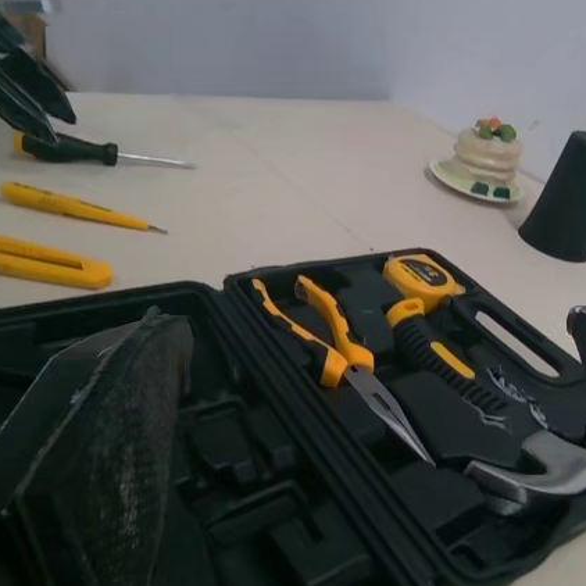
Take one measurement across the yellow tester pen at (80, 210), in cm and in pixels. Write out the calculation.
Real size ≈ 12.2 cm
Opposite edges: (0, 189), (162, 232)
Size in pixels = sqrt((162 - 0)^2 + (232 - 189)^2) = 168 px
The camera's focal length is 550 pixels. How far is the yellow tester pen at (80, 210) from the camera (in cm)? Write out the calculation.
Depth = focal length * real size / size in pixels = 550 * 12.2 / 168 = 39.9 cm
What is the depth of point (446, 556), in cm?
21.0
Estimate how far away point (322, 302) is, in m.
0.345
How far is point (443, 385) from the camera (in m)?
0.302
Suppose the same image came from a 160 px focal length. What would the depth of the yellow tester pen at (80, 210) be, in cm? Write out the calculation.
Depth = focal length * real size / size in pixels = 160 * 12.2 / 168 = 11.6 cm
